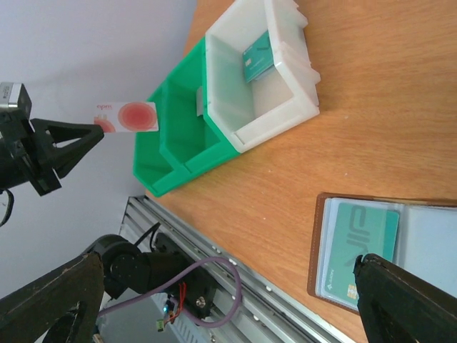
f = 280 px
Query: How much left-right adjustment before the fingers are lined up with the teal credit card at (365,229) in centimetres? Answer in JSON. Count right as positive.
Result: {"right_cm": 12.1}
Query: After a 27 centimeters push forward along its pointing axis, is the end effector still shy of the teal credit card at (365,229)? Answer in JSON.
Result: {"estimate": false}
